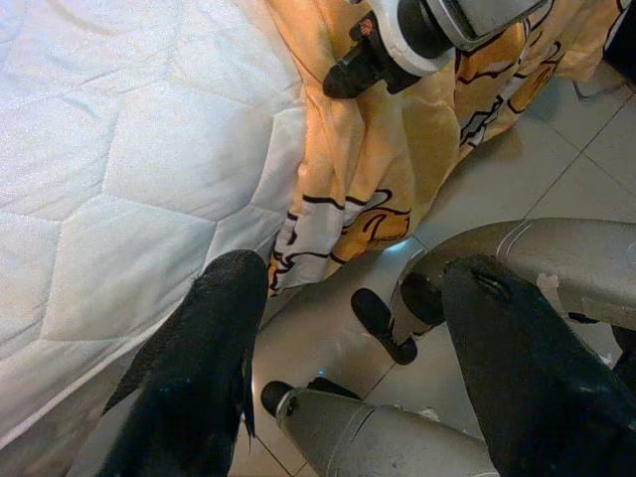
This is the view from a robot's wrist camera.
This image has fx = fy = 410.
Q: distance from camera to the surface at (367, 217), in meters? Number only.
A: 0.530
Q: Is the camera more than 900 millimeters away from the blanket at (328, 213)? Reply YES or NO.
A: NO.
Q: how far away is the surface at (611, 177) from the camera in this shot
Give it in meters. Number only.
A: 1.079
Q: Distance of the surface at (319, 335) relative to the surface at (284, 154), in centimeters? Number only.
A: 58.1
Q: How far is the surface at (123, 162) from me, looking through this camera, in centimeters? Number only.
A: 31.7
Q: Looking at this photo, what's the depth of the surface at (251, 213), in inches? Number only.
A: 14.7
